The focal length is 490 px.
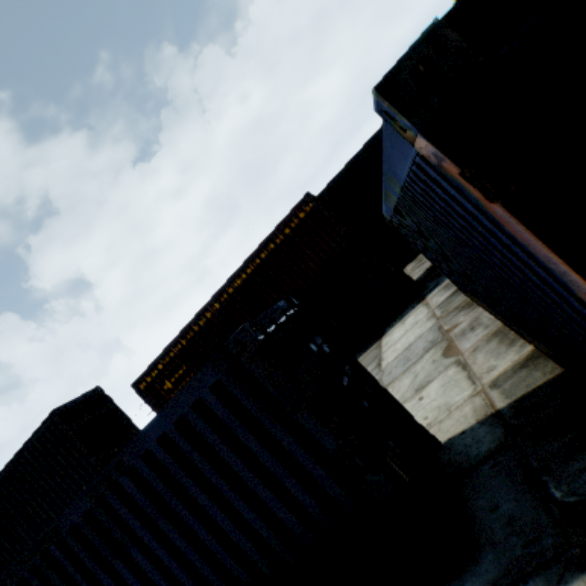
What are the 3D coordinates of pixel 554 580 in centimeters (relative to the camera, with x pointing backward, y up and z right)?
(-376, -212, 189)

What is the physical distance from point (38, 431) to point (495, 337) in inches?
526

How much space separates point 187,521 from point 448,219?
4.09 meters

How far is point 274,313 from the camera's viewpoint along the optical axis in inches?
241

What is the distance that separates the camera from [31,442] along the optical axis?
14.6 meters

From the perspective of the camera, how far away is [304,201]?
20077 millimetres

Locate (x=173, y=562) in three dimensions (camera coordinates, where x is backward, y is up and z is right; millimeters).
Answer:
(-5227, -3037, -1353)

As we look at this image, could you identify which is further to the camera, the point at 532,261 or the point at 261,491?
the point at 261,491

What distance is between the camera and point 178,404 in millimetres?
4976

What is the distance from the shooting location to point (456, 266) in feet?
22.6

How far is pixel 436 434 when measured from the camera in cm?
750

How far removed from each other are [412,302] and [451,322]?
286 inches

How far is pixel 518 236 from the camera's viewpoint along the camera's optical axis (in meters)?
1.68

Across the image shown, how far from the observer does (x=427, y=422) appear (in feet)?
26.8

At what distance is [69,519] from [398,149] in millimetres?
5507

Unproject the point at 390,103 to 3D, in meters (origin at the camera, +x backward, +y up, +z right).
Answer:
(-1.52, 0.56, 0.28)

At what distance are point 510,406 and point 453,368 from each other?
2.94 meters

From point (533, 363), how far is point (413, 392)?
3.32 m

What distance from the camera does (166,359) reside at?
21987 millimetres
